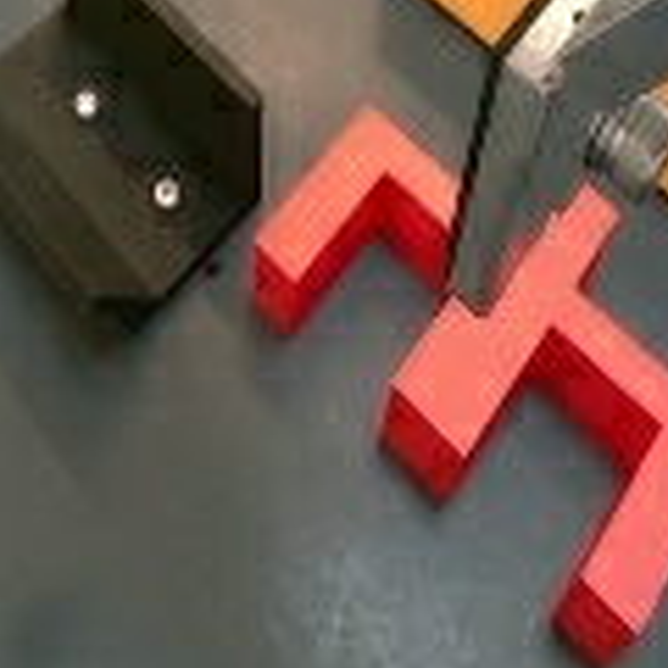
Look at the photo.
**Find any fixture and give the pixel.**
(108, 158)

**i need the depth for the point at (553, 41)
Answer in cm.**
Approximately 11.4 centimeters

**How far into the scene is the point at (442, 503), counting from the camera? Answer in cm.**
Approximately 31.4 centimeters

